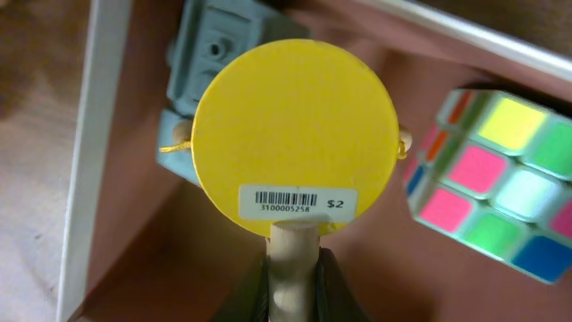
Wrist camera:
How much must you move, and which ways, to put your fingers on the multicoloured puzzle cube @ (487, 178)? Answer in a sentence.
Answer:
The fingertips will meet the multicoloured puzzle cube @ (487, 178) after a gripper-frame move of 75 millimetres right, 21 millimetres up and 22 millimetres forward.
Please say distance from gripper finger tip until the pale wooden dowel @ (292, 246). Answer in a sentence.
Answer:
From the fingertips, the distance to the pale wooden dowel @ (292, 246) comes to 26 millimetres.
